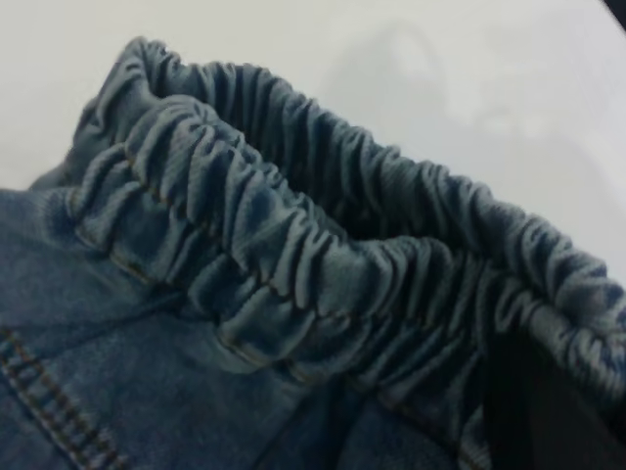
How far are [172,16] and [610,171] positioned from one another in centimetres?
24.6

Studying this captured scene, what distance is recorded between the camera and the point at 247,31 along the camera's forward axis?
11.18 inches

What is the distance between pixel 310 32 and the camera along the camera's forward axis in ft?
0.98

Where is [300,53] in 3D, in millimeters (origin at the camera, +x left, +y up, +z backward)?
(9, 91, -291)

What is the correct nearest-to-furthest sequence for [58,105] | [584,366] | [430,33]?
[584,366] < [58,105] < [430,33]

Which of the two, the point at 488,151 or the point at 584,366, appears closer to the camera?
the point at 584,366

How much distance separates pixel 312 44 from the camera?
0.30 metres

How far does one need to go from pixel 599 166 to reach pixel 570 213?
4.4 centimetres

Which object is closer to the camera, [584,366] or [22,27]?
[584,366]

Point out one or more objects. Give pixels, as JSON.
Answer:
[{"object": "ruffled waistband", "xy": [293, 255]}]

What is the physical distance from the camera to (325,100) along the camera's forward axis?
285mm

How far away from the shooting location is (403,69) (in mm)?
312

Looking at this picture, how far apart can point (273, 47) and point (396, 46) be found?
71 millimetres

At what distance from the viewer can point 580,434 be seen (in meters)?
0.09

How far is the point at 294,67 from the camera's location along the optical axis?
28.6cm

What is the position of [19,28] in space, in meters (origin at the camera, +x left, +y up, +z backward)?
(0.121, 0.086, -0.243)

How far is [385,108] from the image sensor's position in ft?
0.97

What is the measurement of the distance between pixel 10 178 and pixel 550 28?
12.30 inches
